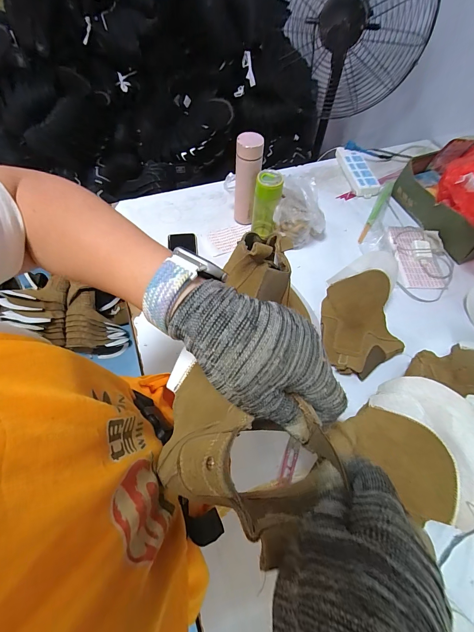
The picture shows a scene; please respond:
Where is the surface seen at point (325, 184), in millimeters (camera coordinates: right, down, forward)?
(307, -455, 1003)

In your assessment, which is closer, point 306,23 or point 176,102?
point 306,23

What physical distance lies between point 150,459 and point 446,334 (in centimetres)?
74.6

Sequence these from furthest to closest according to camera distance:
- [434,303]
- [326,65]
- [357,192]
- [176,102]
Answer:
[176,102] > [326,65] > [357,192] > [434,303]

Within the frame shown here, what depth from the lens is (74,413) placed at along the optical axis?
21.2 centimetres

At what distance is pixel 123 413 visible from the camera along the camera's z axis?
25.9 centimetres

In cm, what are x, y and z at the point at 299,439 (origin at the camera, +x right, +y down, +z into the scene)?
(4.8, 9.4, 22.1)

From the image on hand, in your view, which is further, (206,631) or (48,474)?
(206,631)

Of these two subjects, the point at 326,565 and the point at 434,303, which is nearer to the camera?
the point at 326,565

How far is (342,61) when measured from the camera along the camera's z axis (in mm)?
1101

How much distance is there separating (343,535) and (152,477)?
0.588 feet

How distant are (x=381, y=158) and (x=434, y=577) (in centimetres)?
127.5

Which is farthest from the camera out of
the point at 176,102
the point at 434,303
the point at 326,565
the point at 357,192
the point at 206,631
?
the point at 176,102

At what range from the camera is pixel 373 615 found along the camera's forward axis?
124 mm

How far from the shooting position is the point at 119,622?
16.7 centimetres

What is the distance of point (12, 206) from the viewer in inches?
8.97

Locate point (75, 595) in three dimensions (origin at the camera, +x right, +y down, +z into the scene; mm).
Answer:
(-88, 152, 159)

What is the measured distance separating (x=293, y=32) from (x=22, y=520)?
4.729 feet

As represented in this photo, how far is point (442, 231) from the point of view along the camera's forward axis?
0.816 m

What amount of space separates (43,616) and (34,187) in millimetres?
287

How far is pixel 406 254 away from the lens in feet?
2.713

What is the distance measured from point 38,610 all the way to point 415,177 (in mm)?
1134

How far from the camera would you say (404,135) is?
146.4cm
